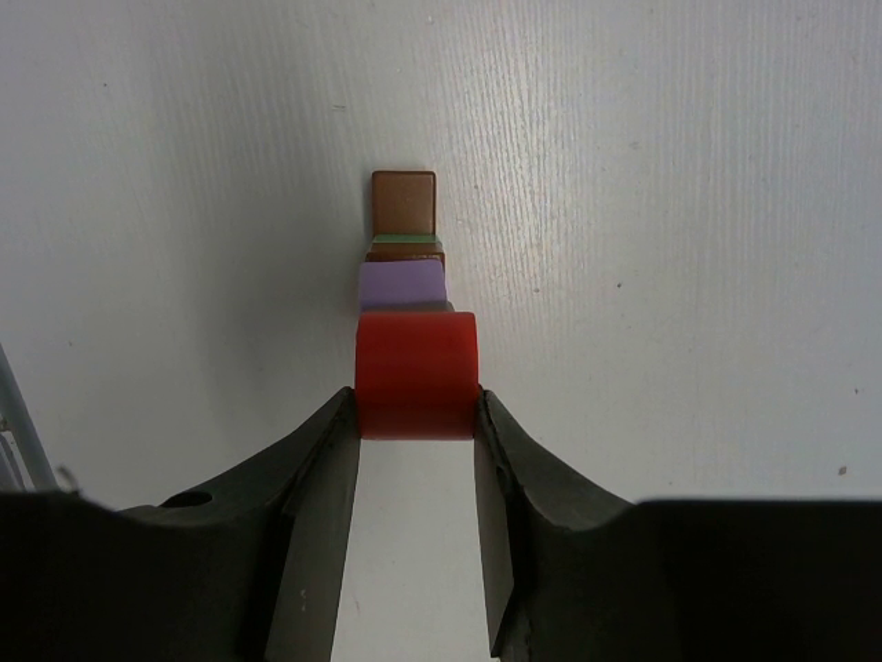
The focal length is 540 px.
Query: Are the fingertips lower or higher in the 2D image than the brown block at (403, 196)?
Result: The fingertips are lower in the 2D image.
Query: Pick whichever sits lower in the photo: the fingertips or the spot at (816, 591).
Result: The spot at (816, 591) is lower in the photo.
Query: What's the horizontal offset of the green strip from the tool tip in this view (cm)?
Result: That's 2.4 cm to the left.
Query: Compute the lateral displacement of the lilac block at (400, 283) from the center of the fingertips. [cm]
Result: 0.8 cm to the left, roughly.
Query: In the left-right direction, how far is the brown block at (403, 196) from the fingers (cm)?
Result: About 1.4 cm to the left.
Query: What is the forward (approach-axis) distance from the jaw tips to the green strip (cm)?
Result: 12.6 cm or so.
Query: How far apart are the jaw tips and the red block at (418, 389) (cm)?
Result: Close to 1.2 cm.
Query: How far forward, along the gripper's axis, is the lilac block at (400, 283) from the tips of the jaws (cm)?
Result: Approximately 5.3 cm.
